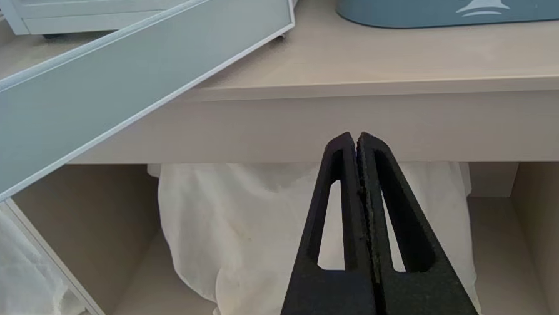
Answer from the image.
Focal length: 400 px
The range from the camera to the white cloth at pixel (271, 243) is 68.3cm.
The camera is separated from the point at (212, 102) by 42.6cm.
The z-distance from the camera to the point at (483, 138) is 39.7cm.
Between the point at (40, 223) and the point at (532, 86), the one that lies farther from the camera is the point at (40, 223).
From the white cloth at pixel (271, 243) to the point at (532, 86) it is 46.5cm.
The point at (551, 54) lies at a distance from the point at (69, 16) of about 56.5cm.
In this image, the depth of the point at (258, 36) is roughly 43.3cm.
The distance from the camera to the point at (69, 16) is 55.0cm.
